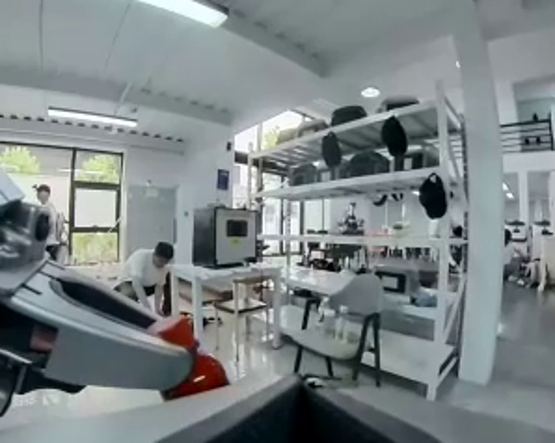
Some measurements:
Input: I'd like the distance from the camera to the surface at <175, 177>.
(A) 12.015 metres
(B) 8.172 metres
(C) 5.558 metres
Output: C
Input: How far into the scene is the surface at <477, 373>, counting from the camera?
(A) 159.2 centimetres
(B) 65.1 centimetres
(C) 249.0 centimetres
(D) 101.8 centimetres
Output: A
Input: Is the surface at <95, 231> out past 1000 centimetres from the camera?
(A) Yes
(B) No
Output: B
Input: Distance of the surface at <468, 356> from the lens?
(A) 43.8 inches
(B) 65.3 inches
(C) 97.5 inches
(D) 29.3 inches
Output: B
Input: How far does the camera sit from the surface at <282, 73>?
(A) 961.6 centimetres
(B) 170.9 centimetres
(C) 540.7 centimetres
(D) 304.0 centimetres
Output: D
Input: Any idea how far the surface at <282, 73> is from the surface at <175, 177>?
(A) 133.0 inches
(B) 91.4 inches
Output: A
